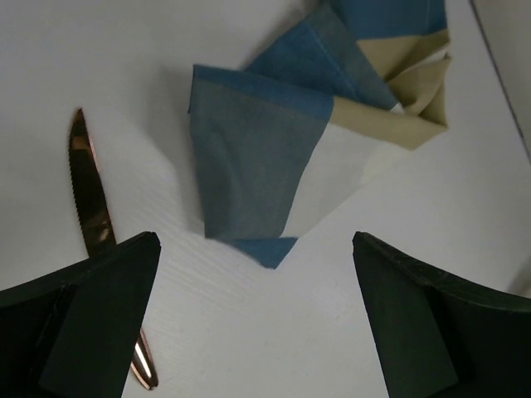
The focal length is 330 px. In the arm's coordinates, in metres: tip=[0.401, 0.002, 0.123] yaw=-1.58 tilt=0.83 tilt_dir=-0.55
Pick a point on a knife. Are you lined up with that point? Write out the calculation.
Knife: at (93, 207)
Spot straight below the gripper: (187, 199)
Offset right in the image: about -0.063 m
Offset up in the image: about 0.000 m
Image right, in the arm's axes = (cos(yaw), sin(yaw)) = (cos(-1.58), sin(-1.58)) = (-0.009, -1.000)
Image up, in the arm's axes = (-sin(yaw), cos(yaw)) = (1.000, -0.009)
Move = offset right * image right + offset up * image up = -0.063 * (-0.009, -1.000) + 0.000 * (1.000, -0.009) = (0.001, 0.063) m
New position = tip + move = (0.401, 0.002) + (0.001, 0.063) = (0.402, 0.065) m
Length of the move = sqrt(0.001^2 + 0.063^2) = 0.063 m
Lined up (within 0.02 m)? 0.063 >= 0.02, so no
